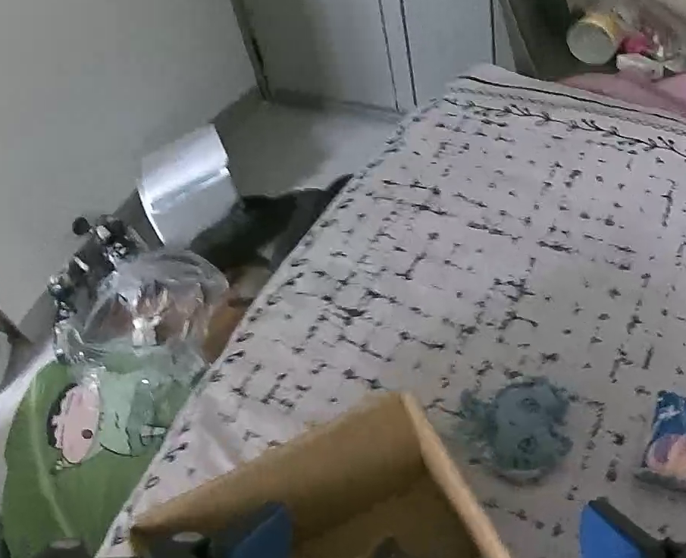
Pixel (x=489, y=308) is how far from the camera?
380 millimetres.
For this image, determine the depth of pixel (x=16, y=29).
933 millimetres.
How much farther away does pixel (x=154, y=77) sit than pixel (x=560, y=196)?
851 millimetres.
